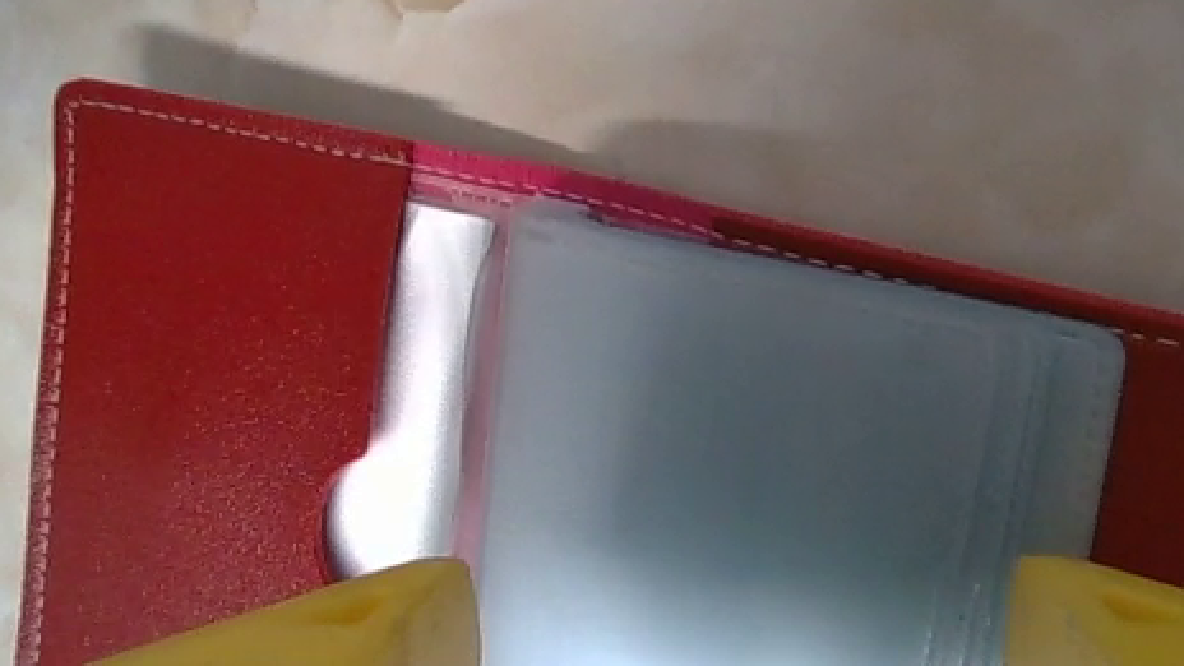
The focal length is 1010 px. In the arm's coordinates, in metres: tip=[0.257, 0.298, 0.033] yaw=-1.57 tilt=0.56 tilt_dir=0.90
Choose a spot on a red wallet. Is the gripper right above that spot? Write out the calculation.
Red wallet: pixel (220, 248)
Spot straight below the gripper: (788, 559)
Error right in the image ≈ -0.082 m
Error up in the image ≈ 0.028 m
Image right, in the arm's axes = (cos(yaw), sin(yaw)) = (cos(-1.57), sin(-1.57)) = (0.001, -1.000)
Image up, in the arm's axes = (-sin(yaw), cos(yaw)) = (1.000, 0.001)
Move = error right × image right + error up × image up = -0.082 × (0.001, -1.000) + 0.028 × (1.000, 0.001) = (0.028, 0.082) m
Goal = tip + move = (0.257, 0.298) + (0.028, 0.082) = (0.285, 0.380) m
Length of the move = √(0.028² + 0.082²) = 0.087 m
Lined up (within 0.02 m)? 0.087 ≥ 0.02, so no
